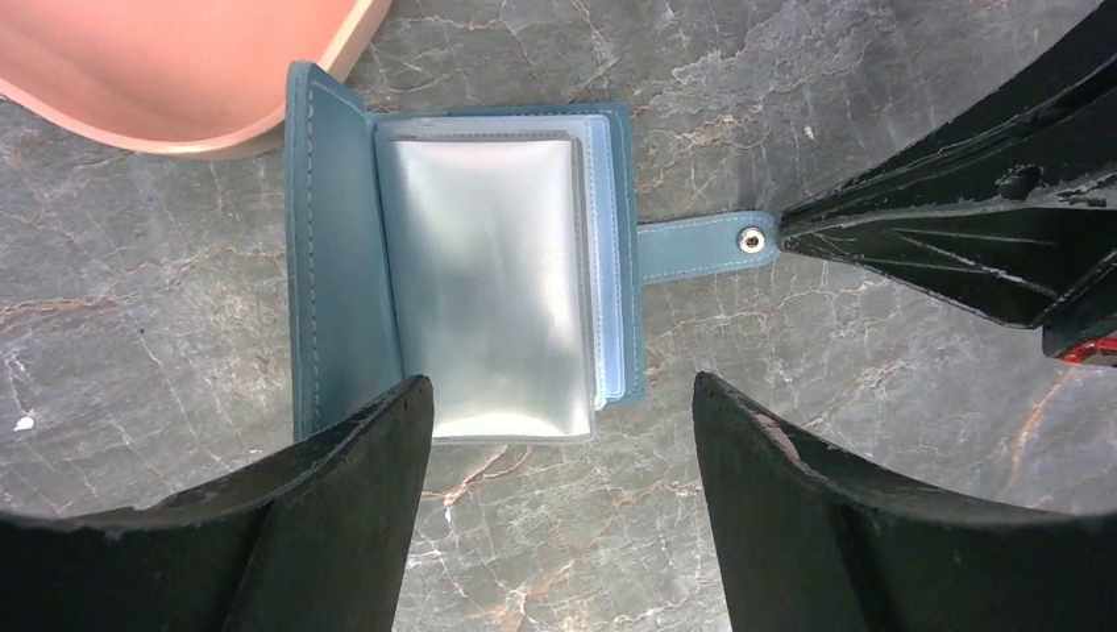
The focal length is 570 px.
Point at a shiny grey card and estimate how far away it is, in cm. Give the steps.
Pixel: (478, 191)
Edges: (476, 136), (501, 439)
Span in the image = sqrt((501 - 476)**2 + (439 - 136)**2) = 304 px
Physical span ~ 8.8 cm
Distance = focal length * physical span / span in the image = 570 * 8.8 / 304 = 16.5 cm
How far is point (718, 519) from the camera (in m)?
0.123
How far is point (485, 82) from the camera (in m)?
0.177
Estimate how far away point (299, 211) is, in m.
0.101
